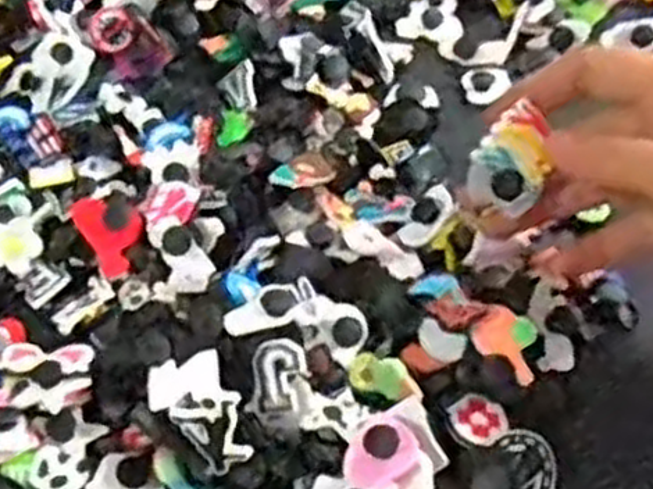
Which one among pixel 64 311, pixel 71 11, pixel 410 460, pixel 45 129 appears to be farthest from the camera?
pixel 71 11

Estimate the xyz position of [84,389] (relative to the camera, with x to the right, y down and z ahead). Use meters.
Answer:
(-0.090, 0.054, 0.373)

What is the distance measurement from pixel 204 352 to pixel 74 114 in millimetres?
163

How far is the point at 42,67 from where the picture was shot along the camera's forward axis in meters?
0.50

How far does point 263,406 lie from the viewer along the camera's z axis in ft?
1.17

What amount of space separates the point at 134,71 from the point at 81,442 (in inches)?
8.53

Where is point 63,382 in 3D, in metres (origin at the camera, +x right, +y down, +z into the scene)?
(-0.096, 0.051, 0.366)

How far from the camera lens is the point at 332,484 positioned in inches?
13.34

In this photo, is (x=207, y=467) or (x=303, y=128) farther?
(x=303, y=128)

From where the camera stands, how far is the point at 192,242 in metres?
0.40

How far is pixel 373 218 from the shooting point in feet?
1.35

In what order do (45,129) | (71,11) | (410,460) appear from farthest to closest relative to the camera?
1. (71,11)
2. (45,129)
3. (410,460)

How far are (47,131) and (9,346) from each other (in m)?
0.12

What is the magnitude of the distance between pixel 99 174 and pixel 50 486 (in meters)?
0.16

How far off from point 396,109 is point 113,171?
0.14 meters

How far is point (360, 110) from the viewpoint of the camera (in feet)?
1.58

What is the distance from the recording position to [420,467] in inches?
13.27

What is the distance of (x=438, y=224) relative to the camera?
412 millimetres

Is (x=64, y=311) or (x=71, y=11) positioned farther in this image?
(x=71, y=11)

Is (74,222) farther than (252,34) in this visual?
No

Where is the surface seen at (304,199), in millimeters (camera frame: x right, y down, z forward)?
(-9, -19, 428)

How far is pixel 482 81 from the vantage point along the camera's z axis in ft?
1.63

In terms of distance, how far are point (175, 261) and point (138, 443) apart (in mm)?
82
